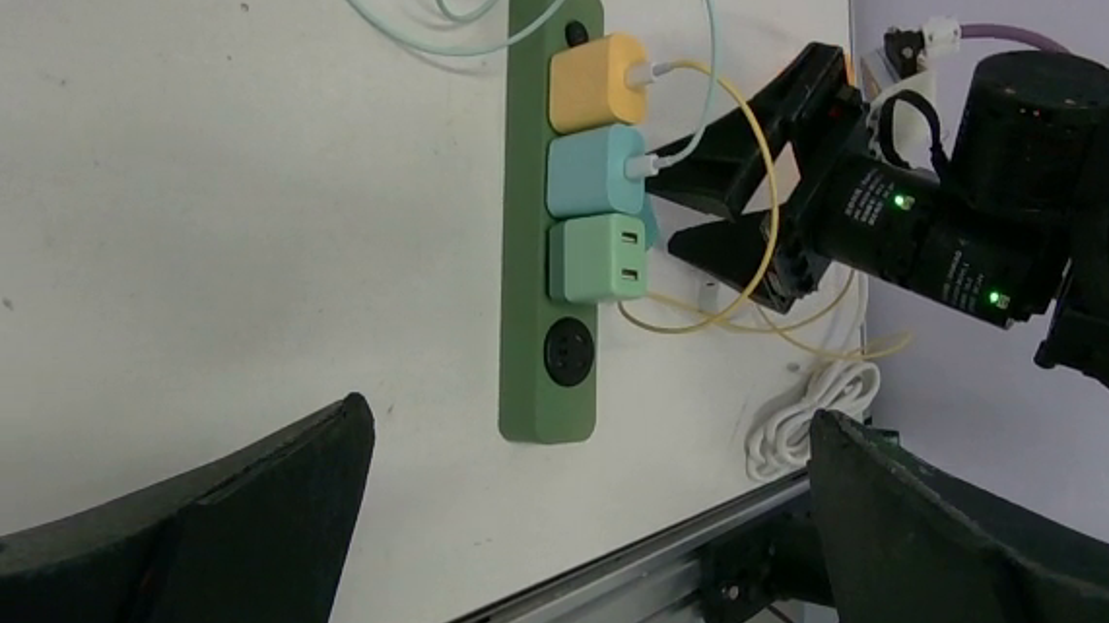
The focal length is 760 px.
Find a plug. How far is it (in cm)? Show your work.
Position in the image: (597, 253)
Edge pixels: (550, 258), (645, 258)
Apparent span = 645 - 550 = 95 px
True span ~ 4.7 cm
Depth = focal length * true span / apparent span = 760 * 4.7 / 95 = 37.6 cm
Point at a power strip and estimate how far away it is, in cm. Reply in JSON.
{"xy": [550, 354], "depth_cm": 38.9}
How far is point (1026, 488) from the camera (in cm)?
75.4
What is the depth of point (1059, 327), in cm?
32.3
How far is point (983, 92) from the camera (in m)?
0.307
